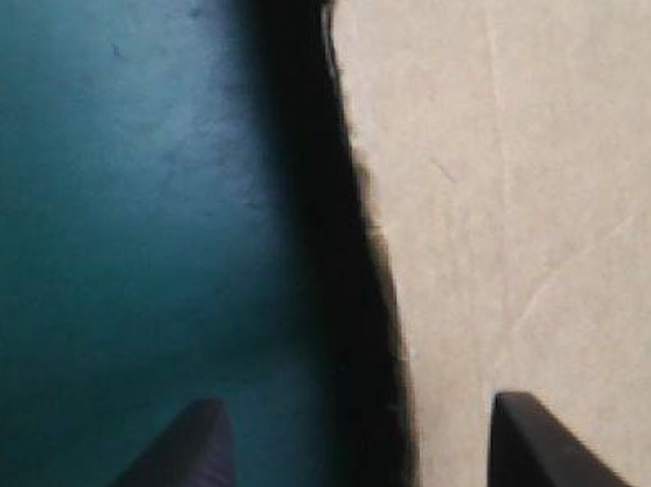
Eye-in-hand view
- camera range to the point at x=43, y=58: 6in.
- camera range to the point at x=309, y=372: 7in.
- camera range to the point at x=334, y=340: 7in.
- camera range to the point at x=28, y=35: 6in.
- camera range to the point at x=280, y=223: 6in.
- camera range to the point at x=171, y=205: 6in.
